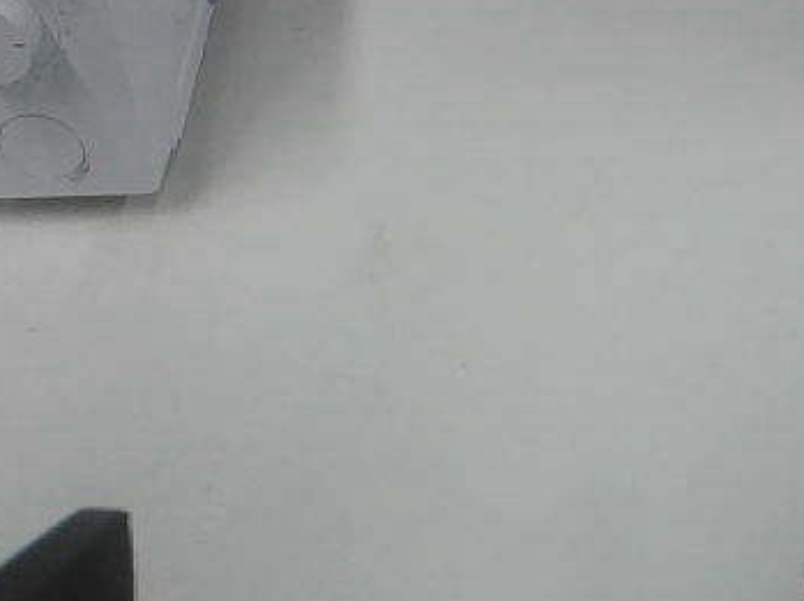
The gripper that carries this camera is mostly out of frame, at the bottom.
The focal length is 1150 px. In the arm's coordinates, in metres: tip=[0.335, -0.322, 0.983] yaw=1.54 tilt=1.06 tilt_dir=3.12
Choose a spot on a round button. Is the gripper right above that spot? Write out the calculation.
Round button: at (40, 146)
Where the gripper would land: below the image
Gap right in the image ≈ -0.187 m
Gap up in the image ≈ 0.318 m
Image right, in the arm's axes = (cos(yaw), sin(yaw)) = (cos(1.54), sin(1.54)) = (0.031, 1.000)
Image up, in the arm's axes = (-sin(yaw), cos(yaw)) = (-1.000, 0.031)
Move = gap right * image right + gap up * image up = -0.187 * (0.031, 1.000) + 0.318 * (-1.000, 0.031) = (-0.324, -0.177) m
Goal = tip + move = (0.335, -0.322) + (-0.324, -0.177) = (0.011, -0.499) m
Distance to move = sqrt((-0.324)^2 + (-0.177)^2) = 0.369 m
Lined up (within 0.02 m)? 0.369 >= 0.02, so no
